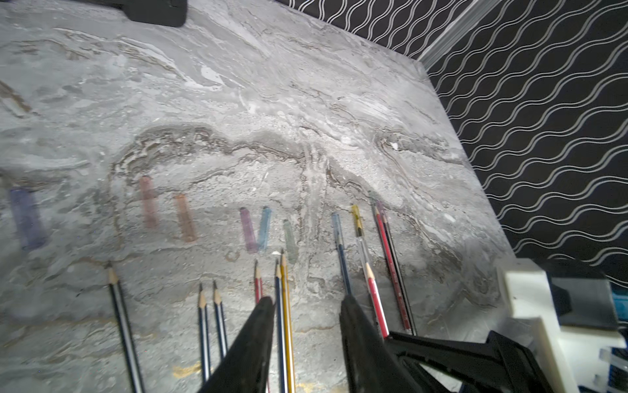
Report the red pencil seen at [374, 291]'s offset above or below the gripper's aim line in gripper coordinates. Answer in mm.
Move the gripper 157 millimeters down.
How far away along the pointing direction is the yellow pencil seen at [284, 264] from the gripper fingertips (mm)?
Still 121 millimeters.
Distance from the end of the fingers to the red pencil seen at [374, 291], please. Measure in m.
Estimated at 0.225 meters.
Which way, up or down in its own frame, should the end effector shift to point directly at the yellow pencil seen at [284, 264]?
Go down.
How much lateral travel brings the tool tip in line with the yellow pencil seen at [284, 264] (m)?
0.027 meters to the left.
